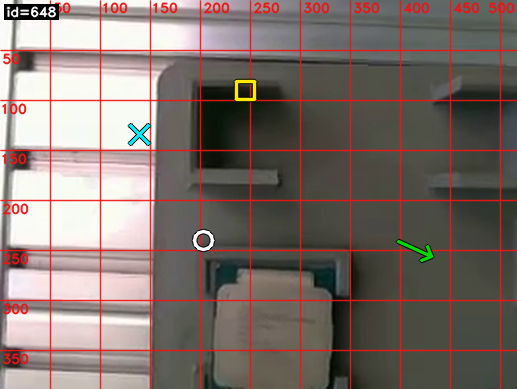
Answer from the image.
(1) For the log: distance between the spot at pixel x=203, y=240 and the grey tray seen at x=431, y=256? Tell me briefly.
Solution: Around 8.9 cm, point to point.
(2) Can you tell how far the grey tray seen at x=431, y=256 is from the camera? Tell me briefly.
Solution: 27.1 cm.
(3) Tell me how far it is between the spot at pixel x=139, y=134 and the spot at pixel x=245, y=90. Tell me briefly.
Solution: Roughly 5.2 cm in a straight line.
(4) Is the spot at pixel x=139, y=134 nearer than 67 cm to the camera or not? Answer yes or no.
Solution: yes
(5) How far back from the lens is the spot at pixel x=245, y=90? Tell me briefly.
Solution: Maybe 25.1 cm.
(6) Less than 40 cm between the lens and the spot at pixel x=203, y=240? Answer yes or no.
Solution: yes
